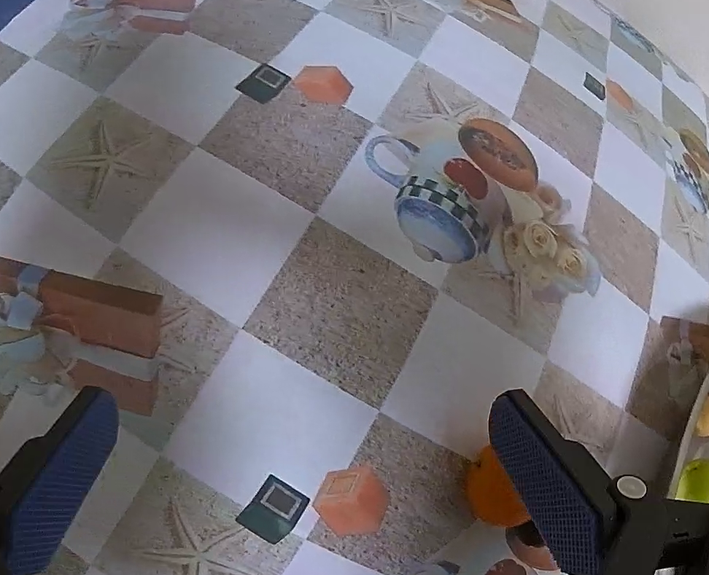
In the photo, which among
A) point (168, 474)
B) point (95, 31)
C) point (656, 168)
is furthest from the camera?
point (656, 168)

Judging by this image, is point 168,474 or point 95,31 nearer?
point 168,474

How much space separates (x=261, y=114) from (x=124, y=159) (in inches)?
2.85

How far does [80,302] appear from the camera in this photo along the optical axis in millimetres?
165

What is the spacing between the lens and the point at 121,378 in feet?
0.530

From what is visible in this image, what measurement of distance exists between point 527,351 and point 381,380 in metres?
0.077

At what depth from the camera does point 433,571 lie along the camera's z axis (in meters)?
0.168

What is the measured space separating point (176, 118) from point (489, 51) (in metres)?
0.207

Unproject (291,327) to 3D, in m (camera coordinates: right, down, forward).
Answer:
(-0.026, 0.017, 0.185)

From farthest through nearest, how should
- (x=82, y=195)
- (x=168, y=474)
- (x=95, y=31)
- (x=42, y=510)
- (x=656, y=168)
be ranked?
(x=656, y=168)
(x=95, y=31)
(x=82, y=195)
(x=168, y=474)
(x=42, y=510)

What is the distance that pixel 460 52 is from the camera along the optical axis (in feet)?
0.840

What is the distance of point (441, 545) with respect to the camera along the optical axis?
0.173 m

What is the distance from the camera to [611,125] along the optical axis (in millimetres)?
274

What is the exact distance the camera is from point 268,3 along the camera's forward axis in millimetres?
234

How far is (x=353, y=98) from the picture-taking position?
0.225 m

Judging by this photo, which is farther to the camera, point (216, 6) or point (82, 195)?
point (216, 6)

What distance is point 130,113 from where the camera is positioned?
0.195 metres

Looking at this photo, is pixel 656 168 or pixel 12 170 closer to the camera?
pixel 12 170

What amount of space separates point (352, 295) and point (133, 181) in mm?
114

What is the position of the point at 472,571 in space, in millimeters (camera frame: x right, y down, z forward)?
(58, 130, 171)

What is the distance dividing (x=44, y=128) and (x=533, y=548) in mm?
327

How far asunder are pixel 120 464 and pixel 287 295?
101mm

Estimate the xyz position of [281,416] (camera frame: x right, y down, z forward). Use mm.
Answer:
(-28, 52, 174)
